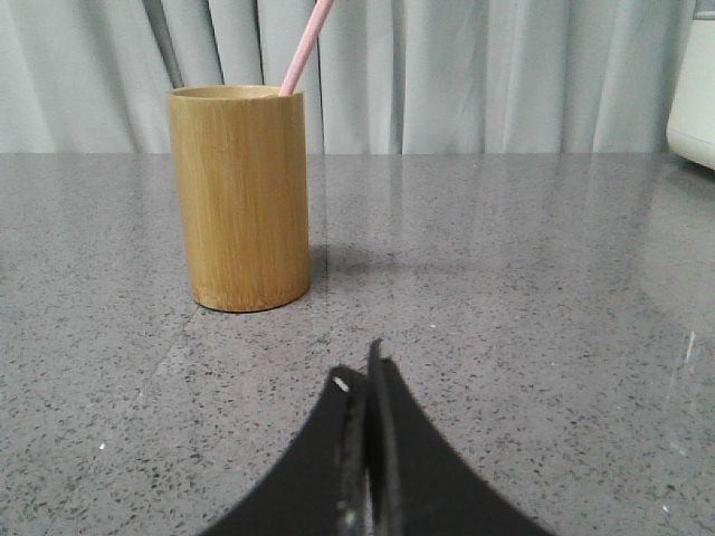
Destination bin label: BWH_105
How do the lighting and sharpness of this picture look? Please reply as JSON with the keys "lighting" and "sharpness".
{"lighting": "bright and fairly even", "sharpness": "container fairly clear, gripper blurry"}
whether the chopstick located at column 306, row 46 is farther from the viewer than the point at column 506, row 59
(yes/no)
No
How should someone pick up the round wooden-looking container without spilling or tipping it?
Grip it gently around the sides and keep it upright as you lift.
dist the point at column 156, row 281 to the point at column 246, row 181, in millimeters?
125
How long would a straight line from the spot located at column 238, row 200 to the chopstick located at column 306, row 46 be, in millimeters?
94
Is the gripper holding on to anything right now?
No, the dark gripper at the bottom isn't holding anything.
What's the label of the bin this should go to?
Bin BWH_105
